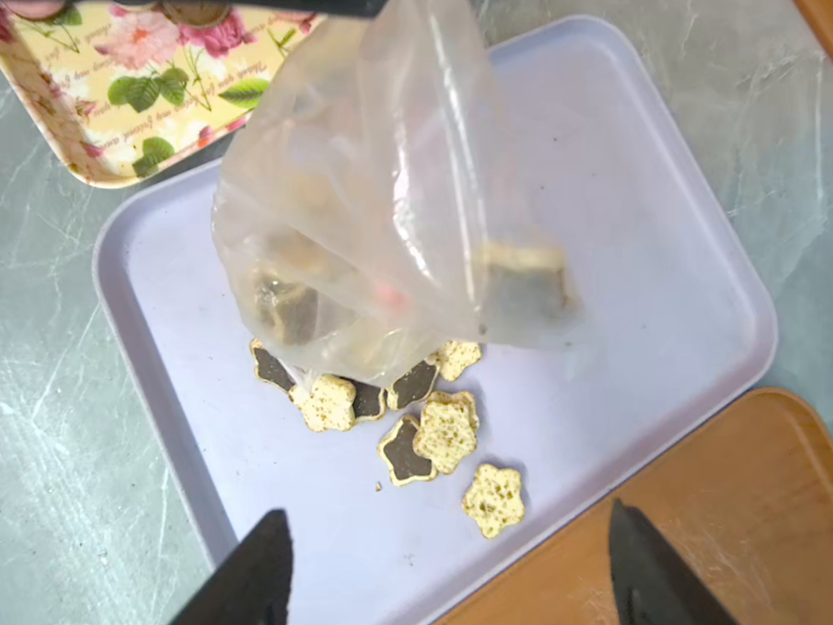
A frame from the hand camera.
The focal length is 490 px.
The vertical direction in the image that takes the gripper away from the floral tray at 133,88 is down.
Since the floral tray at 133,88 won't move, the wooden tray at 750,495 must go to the left in the image to meet it.
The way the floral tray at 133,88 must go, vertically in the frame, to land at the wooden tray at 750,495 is down.
